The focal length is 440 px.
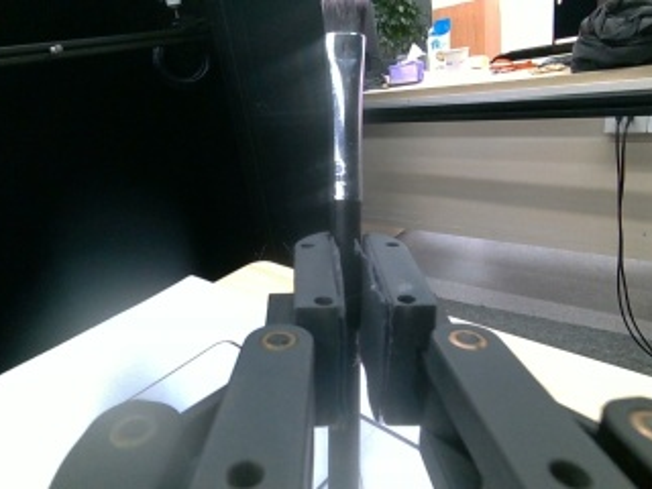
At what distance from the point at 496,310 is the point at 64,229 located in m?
1.332

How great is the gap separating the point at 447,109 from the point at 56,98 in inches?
36.50

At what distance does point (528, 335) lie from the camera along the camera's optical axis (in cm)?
138.3

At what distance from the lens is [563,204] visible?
1.258m

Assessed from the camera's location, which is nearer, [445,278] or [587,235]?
[587,235]

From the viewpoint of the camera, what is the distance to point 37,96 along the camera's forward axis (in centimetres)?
100.9

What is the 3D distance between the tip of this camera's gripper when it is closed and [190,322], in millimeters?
356

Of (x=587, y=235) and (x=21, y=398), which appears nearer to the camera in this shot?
(x=21, y=398)

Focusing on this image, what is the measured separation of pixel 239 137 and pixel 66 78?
48.3cm

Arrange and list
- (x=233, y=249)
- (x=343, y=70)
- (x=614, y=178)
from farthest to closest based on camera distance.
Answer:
1. (x=233, y=249)
2. (x=614, y=178)
3. (x=343, y=70)

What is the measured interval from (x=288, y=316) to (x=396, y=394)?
2.5cm

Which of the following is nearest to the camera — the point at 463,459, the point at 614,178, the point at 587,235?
the point at 463,459

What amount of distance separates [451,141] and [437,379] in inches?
55.10

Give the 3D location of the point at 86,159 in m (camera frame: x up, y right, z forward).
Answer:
(0.216, -0.611, 1.099)

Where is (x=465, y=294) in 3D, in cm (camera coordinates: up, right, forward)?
(-18.2, 50.6, 163.8)

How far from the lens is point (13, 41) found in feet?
3.197

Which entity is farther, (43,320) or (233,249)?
(233,249)

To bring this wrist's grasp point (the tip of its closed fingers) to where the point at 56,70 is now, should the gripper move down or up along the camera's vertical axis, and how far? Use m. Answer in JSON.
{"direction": "up", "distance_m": 0.427}

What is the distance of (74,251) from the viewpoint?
109.1cm

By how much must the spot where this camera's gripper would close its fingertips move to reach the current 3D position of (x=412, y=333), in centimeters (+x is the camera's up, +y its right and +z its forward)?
(-0.9, 1.1, -3.7)

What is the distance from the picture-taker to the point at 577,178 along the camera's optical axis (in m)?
1.207

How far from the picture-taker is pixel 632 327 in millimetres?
1328

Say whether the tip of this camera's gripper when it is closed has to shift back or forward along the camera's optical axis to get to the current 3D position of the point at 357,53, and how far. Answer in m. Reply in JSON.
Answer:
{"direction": "back", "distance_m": 0.021}

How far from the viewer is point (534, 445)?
0.162 ft

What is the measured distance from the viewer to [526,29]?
8.013ft

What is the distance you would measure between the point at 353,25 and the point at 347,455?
89 mm

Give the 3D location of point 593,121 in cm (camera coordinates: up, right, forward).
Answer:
(30.8, 66.7, 112.7)
